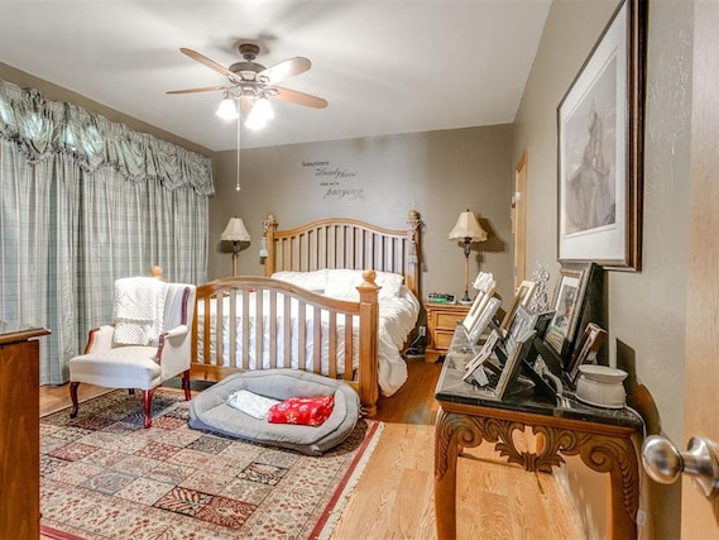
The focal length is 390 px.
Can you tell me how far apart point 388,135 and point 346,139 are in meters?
0.50

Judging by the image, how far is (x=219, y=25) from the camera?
91.0 inches

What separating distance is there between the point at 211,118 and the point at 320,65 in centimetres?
159

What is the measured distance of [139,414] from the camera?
255 cm

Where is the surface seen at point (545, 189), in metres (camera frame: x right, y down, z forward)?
(1.03, -0.45, 2.18)

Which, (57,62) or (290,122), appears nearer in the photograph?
(57,62)

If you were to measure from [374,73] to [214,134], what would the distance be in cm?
227

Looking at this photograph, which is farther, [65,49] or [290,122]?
[290,122]

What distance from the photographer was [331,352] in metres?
2.68

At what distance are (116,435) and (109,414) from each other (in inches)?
15.0

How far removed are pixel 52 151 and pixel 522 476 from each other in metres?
3.93

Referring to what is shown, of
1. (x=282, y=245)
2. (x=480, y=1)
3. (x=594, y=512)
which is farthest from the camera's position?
(x=282, y=245)

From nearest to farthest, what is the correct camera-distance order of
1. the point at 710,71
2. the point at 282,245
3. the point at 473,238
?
the point at 710,71 → the point at 473,238 → the point at 282,245

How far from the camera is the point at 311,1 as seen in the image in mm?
2086

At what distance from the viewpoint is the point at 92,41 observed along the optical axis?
2.47 m

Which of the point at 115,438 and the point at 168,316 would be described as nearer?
the point at 115,438

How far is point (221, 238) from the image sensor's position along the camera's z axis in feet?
15.7

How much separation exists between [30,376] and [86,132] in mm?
2962

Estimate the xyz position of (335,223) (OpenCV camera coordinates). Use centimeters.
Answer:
(-28, -55, 455)

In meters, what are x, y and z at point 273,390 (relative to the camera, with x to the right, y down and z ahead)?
(-0.58, 0.80, 2.60)

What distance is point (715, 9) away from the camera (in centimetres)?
48

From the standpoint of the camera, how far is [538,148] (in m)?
2.41

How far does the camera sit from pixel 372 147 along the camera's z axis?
14.7 ft
